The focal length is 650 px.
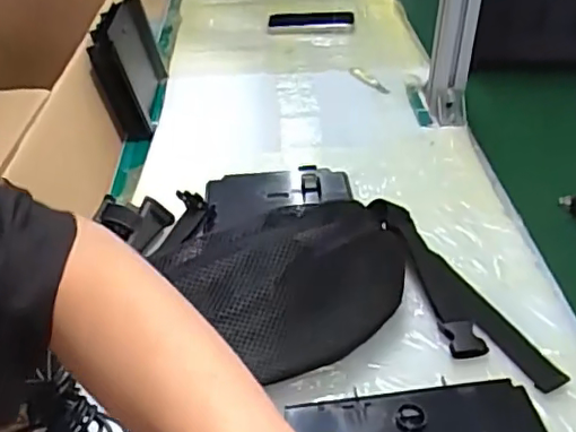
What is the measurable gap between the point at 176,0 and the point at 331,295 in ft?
3.04

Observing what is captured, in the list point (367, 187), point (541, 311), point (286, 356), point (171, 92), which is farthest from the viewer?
point (171, 92)

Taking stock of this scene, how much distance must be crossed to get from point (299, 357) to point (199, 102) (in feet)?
2.09

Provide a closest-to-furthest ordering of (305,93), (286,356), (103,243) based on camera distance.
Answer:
(103,243) → (286,356) → (305,93)

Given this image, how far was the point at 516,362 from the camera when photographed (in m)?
0.50

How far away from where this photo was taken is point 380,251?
1.841ft

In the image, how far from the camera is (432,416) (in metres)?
0.44

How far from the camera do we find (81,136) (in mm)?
848

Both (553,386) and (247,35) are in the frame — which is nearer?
(553,386)

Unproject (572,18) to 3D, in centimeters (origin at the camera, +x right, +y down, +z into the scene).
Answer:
(38.4, -26.6, 89.3)

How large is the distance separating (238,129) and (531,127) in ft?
1.50

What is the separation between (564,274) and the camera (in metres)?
0.65

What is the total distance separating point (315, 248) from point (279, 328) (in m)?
0.07

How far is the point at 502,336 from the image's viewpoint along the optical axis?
1.722 ft

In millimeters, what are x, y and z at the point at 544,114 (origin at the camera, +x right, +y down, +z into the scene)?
(395, -155, 1010)

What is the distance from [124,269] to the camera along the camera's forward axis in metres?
0.31

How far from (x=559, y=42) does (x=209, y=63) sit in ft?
1.66

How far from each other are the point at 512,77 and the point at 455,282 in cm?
48.8

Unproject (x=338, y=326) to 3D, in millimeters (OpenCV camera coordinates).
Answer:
(38, 83, 491)

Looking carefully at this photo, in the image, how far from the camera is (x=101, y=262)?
0.31 metres

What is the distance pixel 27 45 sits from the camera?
1.07 m

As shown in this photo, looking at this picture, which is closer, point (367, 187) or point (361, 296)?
point (361, 296)

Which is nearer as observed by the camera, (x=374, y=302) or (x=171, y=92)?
(x=374, y=302)
